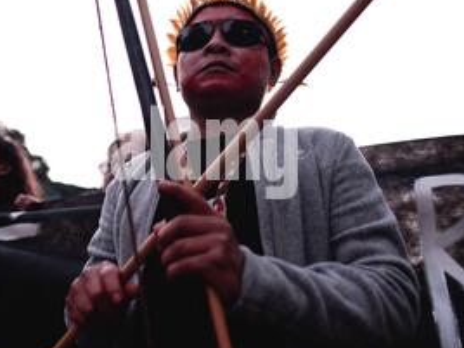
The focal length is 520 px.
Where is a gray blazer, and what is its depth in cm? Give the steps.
Location: (300, 267)
Endpoints: (106, 205), (418, 309)
Apparent span = √((418 - 106)² + (309 - 205)²) = 329 px
Real span ≈ 54.7 cm
Distance = focal length × real span / apparent span = 520 × 54.7 / 329 = 86.5 cm
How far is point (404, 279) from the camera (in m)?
0.880
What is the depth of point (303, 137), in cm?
114.5
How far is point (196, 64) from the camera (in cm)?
128.3
